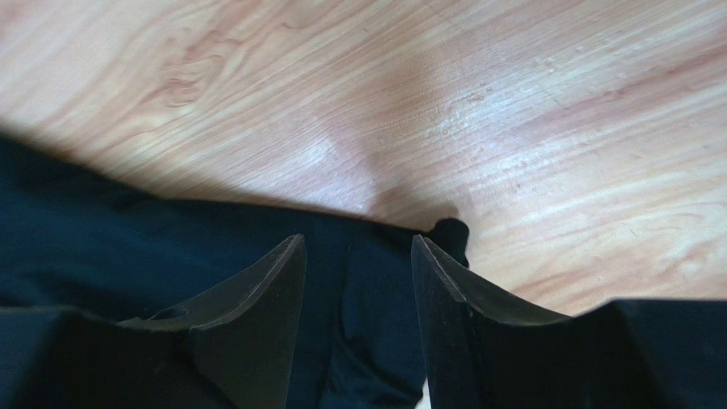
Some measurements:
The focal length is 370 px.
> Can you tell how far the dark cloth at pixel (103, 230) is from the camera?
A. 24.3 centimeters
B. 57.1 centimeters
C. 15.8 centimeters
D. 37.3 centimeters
A.
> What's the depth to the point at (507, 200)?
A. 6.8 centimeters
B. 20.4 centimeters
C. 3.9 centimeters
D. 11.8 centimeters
B.
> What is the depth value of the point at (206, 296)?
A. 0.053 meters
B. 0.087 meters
B.
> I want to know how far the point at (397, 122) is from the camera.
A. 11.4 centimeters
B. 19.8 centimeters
B.
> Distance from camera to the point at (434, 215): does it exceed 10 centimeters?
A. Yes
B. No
A.
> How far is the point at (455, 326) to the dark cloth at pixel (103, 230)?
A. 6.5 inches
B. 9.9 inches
B.
